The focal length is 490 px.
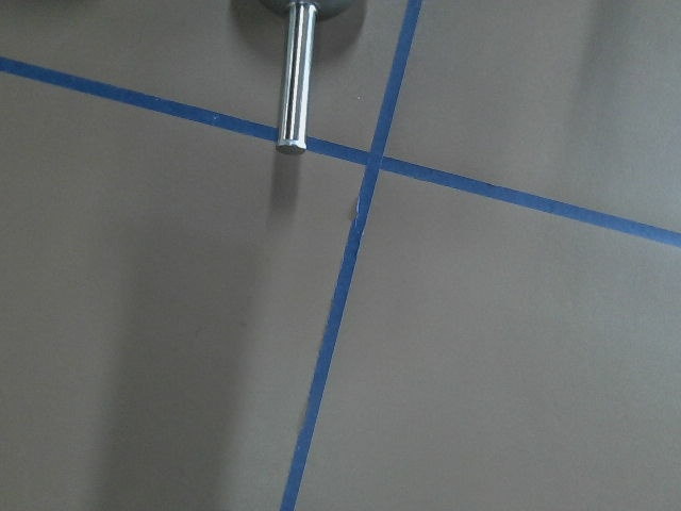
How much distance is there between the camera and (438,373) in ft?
1.18

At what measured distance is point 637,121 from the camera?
0.37m

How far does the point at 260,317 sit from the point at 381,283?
0.297ft

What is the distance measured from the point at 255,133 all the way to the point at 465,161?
0.15 m

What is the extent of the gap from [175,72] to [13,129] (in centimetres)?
11.9

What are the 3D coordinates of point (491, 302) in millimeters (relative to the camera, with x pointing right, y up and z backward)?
(110, -36, -362)

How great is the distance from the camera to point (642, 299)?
0.37 metres

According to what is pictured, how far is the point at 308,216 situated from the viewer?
13.96 inches

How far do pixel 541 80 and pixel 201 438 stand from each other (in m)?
0.36

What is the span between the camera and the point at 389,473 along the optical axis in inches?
14.04

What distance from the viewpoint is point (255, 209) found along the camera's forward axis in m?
0.35

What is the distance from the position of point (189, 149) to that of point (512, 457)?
32.4cm

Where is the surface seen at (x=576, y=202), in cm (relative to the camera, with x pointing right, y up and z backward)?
(17.4, 3.8, -36.6)

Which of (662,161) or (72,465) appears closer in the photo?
(72,465)

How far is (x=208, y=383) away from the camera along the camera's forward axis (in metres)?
0.35

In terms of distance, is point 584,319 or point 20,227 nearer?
point 20,227

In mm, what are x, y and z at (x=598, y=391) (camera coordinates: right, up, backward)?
(191, -102, -366)

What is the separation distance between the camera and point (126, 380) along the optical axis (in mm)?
347

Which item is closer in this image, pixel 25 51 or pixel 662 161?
pixel 25 51

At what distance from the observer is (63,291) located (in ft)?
1.13

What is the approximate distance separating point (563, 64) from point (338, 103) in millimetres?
171
